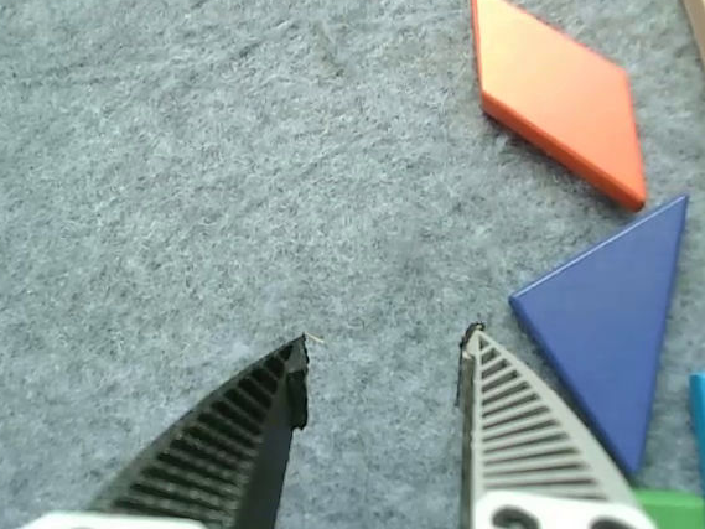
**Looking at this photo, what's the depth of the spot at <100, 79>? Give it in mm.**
188 mm.

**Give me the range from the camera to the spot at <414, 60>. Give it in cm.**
16.4 cm.

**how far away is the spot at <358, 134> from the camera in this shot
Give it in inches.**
6.4 in.

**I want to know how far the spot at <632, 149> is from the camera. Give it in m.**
0.136 m.

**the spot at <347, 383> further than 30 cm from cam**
No.

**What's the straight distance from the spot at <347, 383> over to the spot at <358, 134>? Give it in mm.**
71 mm.

